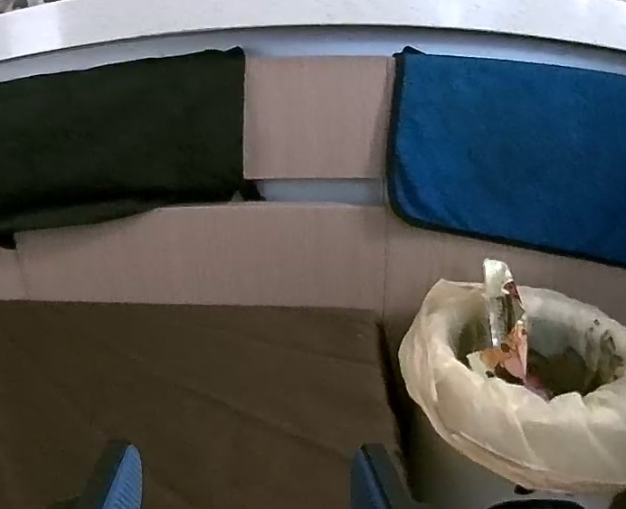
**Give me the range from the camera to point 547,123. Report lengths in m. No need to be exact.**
Around 0.54m

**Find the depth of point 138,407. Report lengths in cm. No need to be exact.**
Around 43cm

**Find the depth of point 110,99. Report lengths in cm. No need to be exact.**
Around 53cm

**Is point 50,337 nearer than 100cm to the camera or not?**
Yep

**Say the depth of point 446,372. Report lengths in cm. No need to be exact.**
Around 44cm

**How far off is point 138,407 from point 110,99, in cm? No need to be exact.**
Around 31cm

